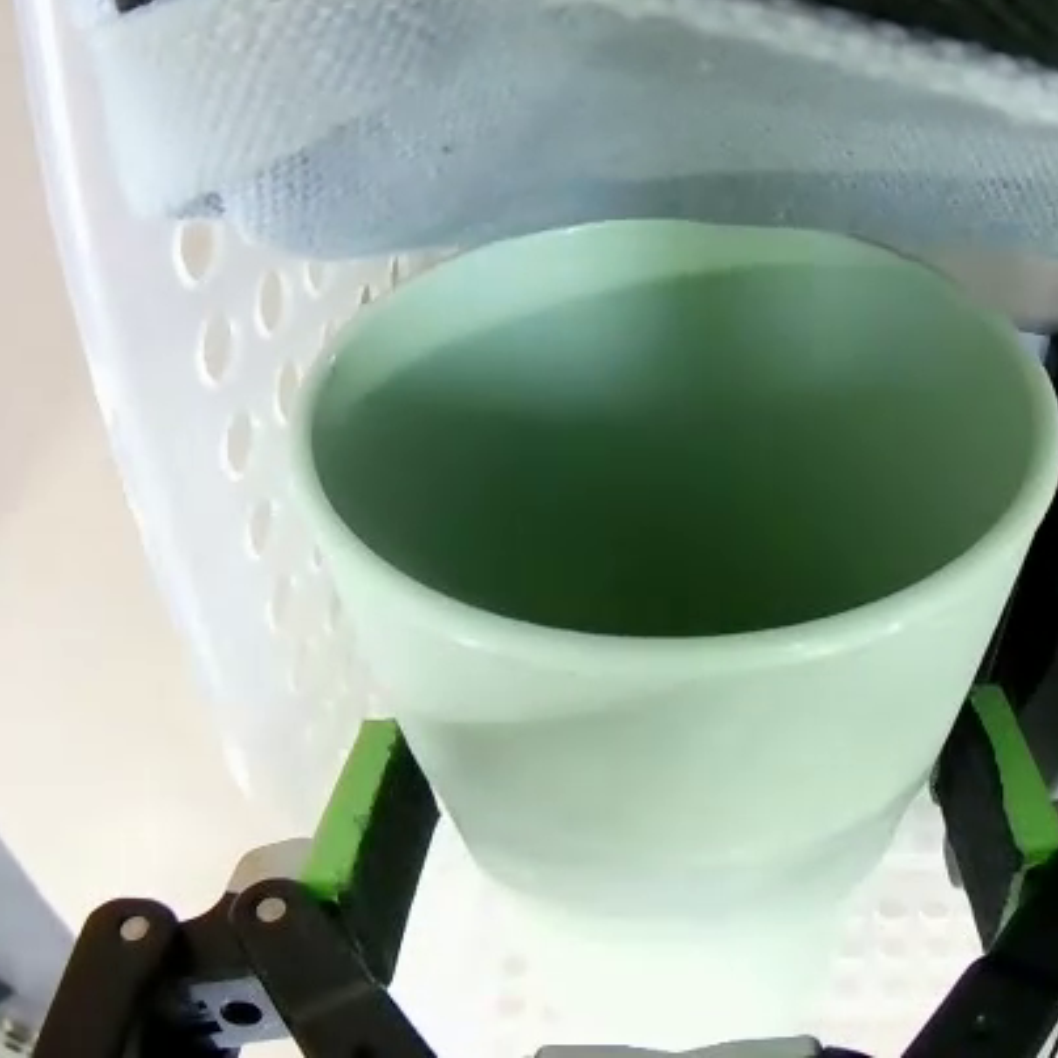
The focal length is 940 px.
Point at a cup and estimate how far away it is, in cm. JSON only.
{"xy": [676, 501], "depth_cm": 13.8}
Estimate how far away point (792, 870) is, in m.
0.105
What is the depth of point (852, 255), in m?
0.116
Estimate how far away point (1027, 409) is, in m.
0.098
